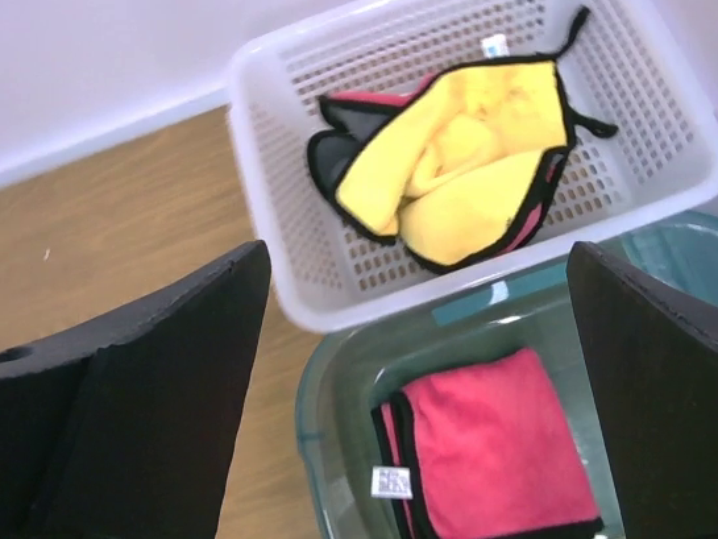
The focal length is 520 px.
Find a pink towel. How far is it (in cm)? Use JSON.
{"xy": [481, 436], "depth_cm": 41.4}
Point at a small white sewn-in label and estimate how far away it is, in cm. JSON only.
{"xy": [390, 481], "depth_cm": 41.5}
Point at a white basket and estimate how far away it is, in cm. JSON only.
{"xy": [665, 165], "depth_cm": 41.6}
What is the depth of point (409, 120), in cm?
47.7
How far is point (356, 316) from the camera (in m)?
0.413
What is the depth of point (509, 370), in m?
0.436
